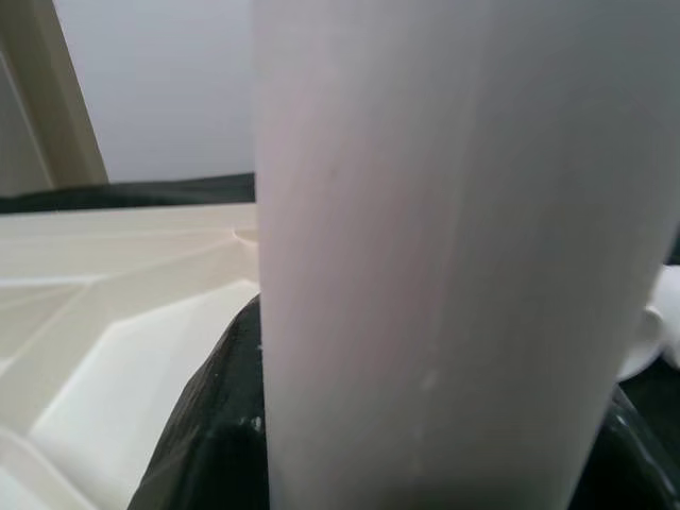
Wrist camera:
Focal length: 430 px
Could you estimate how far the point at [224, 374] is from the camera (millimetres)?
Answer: Somewhere near 62mm.
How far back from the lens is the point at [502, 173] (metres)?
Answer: Looks like 0.042m.
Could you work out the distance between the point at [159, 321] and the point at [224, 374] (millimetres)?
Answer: About 197mm apart.
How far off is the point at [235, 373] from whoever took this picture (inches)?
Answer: It's about 2.4in away.
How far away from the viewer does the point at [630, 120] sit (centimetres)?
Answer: About 4.2cm from the camera.
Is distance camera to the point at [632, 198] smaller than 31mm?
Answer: Nope
